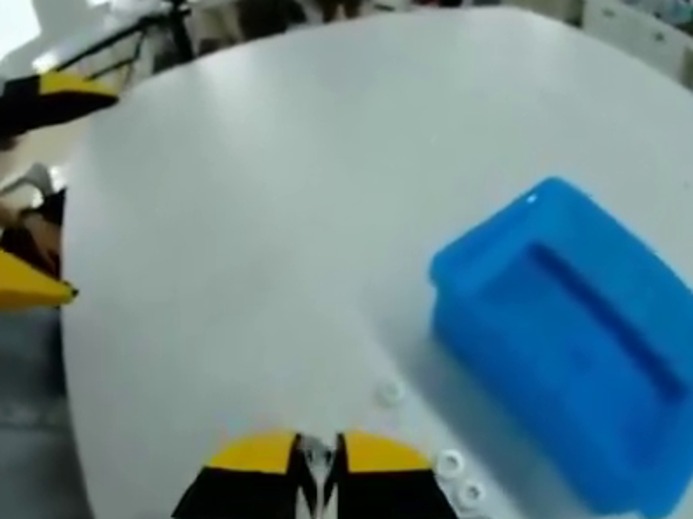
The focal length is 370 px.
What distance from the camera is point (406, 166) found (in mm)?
307

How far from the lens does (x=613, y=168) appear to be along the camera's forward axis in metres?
0.304

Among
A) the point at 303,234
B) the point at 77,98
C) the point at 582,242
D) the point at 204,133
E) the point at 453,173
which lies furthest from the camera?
the point at 204,133

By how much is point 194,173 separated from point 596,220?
33.1 cm

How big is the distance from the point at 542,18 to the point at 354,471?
111.2cm

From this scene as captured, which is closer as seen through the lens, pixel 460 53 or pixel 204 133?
pixel 204 133

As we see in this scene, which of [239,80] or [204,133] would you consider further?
[239,80]

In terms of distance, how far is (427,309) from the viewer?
217 mm

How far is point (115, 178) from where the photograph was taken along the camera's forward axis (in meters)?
0.332

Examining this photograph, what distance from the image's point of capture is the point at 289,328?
212 mm

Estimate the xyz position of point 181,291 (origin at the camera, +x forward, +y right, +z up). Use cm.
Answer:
(23.3, -11.1, -2.2)

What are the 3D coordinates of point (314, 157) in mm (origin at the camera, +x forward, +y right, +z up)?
(323, -28, 92)

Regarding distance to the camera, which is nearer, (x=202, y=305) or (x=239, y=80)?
(x=202, y=305)

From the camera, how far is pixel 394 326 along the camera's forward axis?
0.210m

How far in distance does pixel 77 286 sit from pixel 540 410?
322mm

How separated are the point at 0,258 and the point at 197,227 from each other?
183 millimetres

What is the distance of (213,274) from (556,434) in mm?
227

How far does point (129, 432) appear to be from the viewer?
16.7cm

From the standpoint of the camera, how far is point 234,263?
9.71 inches

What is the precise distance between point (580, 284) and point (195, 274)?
10.32 inches

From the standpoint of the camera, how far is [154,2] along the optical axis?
48.4 cm

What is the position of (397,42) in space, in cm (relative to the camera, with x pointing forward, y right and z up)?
(54.1, 9.3, 36.2)

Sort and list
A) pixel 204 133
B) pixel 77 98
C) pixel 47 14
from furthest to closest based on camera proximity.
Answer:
pixel 47 14 > pixel 204 133 > pixel 77 98
